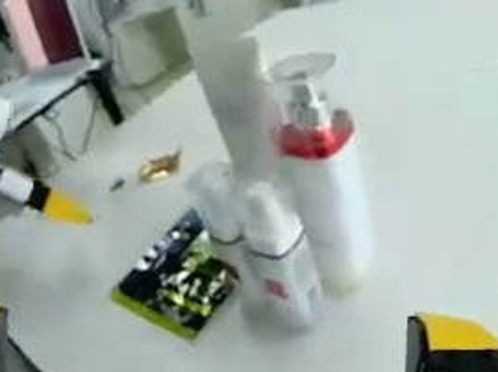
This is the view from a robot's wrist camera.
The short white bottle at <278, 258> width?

About 3.7 cm.

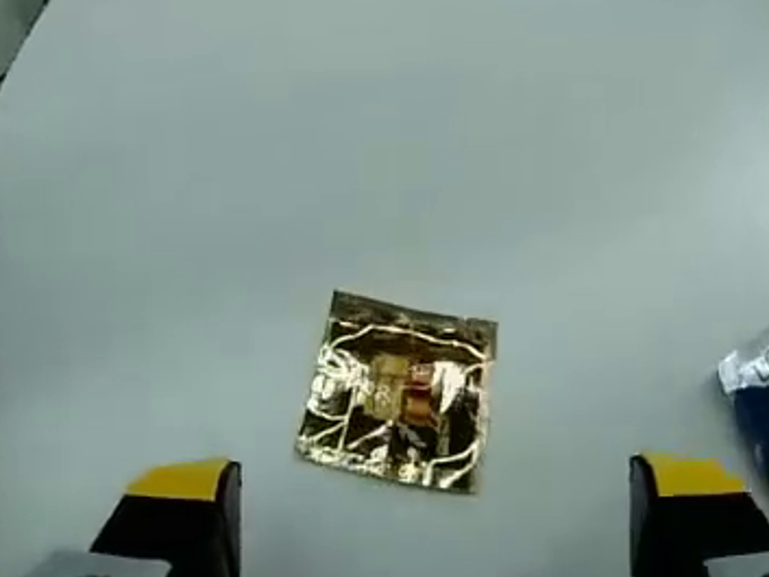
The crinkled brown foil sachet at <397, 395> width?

About 6.4 cm.

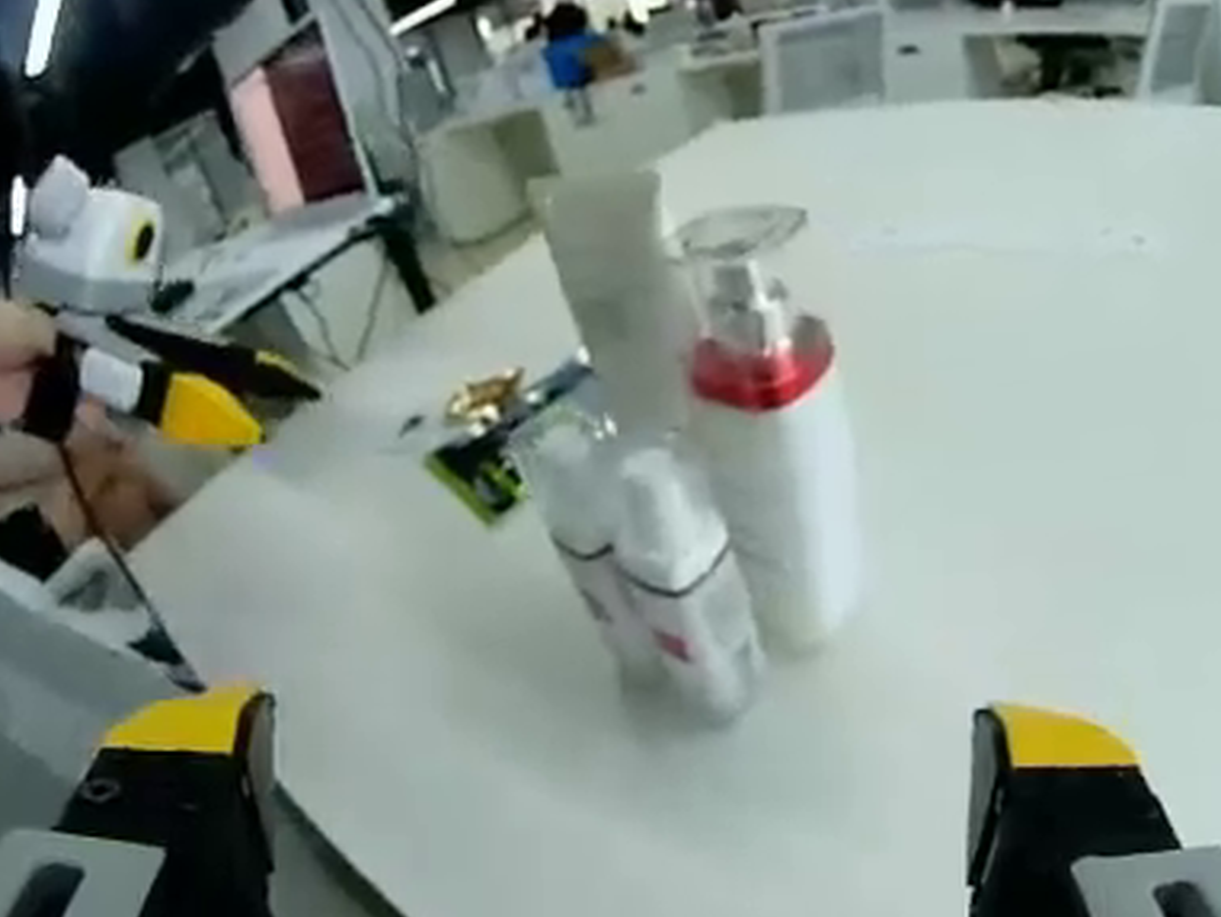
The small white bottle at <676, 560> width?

About 3.4 cm.

